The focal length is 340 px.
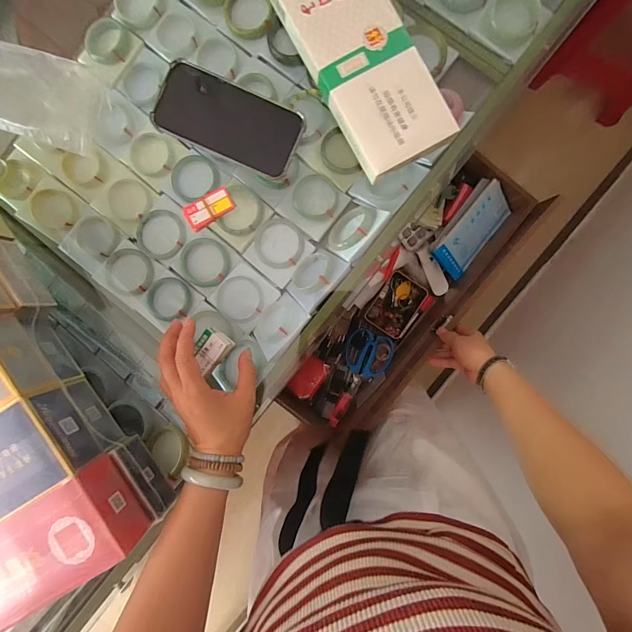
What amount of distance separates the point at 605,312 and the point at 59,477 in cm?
112.2

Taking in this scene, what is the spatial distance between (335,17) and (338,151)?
145 millimetres

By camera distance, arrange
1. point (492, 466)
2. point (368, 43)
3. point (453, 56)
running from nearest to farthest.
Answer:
point (368, 43) < point (453, 56) < point (492, 466)

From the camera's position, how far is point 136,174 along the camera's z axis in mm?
501

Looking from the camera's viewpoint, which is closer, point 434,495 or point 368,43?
point 368,43

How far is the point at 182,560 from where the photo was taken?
321 millimetres

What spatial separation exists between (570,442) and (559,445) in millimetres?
11

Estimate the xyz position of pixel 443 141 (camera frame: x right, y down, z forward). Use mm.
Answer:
(135, -184, 358)

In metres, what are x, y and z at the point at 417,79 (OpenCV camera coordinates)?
(0.106, -0.247, 0.354)

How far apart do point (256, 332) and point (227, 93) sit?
28.9cm

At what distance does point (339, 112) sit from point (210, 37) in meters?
0.290

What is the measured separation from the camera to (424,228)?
65.1 centimetres

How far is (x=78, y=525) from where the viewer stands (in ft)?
1.022

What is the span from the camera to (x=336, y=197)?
1.556 feet

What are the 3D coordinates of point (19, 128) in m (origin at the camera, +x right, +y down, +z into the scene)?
(-0.348, -0.220, 0.398)

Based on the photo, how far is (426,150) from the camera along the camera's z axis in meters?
0.359

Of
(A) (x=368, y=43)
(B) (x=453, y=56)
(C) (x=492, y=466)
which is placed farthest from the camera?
(C) (x=492, y=466)

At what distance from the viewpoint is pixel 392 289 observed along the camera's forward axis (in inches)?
26.37

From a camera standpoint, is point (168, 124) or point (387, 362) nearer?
point (168, 124)

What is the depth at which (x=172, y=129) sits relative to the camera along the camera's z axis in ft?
1.234

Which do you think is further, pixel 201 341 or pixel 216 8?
pixel 216 8

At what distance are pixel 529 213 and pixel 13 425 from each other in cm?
78.5

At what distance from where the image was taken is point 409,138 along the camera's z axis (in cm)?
35.4
